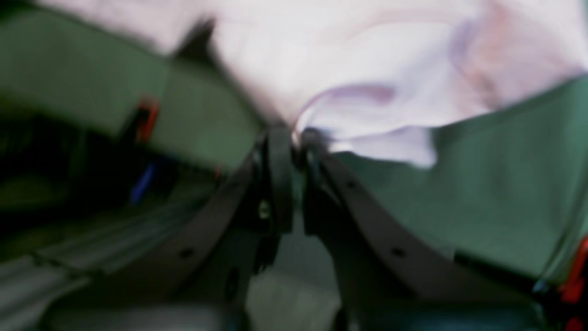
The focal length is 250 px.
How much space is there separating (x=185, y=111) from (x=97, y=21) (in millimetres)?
103

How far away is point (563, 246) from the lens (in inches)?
7.27

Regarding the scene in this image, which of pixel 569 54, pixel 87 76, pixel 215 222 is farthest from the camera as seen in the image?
pixel 87 76

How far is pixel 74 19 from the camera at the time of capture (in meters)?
0.21

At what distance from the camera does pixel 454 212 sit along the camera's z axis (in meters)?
0.19

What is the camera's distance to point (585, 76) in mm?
174

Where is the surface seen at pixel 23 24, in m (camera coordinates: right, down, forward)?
(-0.235, -0.123, 0.212)

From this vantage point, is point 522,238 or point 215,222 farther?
point 522,238

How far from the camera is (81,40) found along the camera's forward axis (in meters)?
0.21

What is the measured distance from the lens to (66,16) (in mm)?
211

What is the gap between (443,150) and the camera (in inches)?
7.58

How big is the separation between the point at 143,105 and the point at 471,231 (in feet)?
0.95

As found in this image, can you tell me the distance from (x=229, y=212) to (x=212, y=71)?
0.578 ft

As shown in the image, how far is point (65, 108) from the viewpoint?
222 mm

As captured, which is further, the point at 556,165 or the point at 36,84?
the point at 36,84

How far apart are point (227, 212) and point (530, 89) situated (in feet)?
0.72

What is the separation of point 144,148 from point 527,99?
1.001 feet

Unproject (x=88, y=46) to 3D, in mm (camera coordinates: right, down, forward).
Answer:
(-176, -103, 214)

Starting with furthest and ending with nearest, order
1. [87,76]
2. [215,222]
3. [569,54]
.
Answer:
1. [87,76]
2. [569,54]
3. [215,222]

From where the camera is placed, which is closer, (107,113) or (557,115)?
(557,115)

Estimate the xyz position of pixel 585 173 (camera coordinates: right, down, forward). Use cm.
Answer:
(21.4, 0.6, 18.0)

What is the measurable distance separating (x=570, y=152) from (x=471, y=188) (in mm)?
73

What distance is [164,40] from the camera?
0.673ft
